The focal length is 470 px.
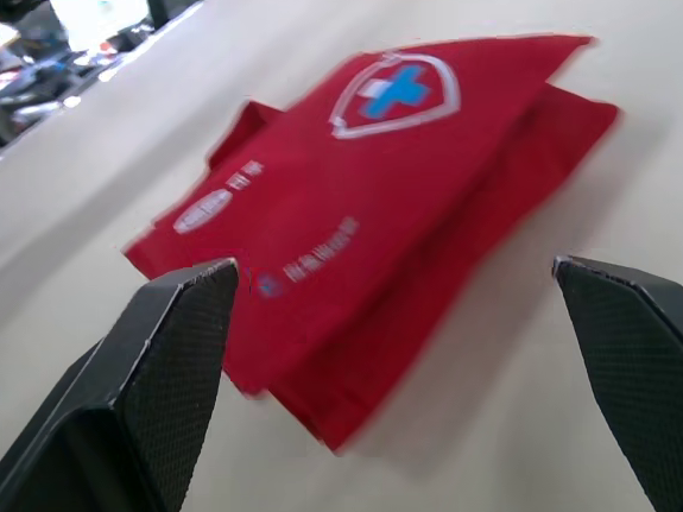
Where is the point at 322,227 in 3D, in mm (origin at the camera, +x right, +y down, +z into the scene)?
(-7, -11, 178)

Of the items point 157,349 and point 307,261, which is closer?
point 157,349

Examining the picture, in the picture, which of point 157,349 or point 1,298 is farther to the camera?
point 1,298

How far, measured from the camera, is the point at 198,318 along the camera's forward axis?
0.078 meters

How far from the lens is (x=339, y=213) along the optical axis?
0.584 feet

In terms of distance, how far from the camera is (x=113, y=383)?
0.058m

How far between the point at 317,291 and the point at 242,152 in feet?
0.384

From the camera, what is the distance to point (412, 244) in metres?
0.143

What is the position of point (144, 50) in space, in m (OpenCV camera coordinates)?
(-0.280, -0.292, 0.651)

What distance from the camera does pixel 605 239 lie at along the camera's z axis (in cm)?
17.6

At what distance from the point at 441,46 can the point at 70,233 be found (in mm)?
327

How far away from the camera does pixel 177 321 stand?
70mm

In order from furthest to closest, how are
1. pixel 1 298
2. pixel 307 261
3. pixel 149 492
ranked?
pixel 1 298, pixel 307 261, pixel 149 492

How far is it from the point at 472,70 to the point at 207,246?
0.134 m

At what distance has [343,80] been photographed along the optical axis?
0.241m

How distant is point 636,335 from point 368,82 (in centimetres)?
18.7

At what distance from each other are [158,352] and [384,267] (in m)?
0.097

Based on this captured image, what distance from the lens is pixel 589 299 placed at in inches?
3.48

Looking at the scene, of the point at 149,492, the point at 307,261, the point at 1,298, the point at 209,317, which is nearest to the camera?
the point at 149,492

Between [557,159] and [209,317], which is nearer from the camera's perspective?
[209,317]

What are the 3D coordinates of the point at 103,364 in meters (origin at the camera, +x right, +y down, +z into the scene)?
(-0.032, 0.014, 0.062)

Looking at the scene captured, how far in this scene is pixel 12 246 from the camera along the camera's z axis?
41.1 cm

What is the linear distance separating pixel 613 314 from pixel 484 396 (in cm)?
8.2
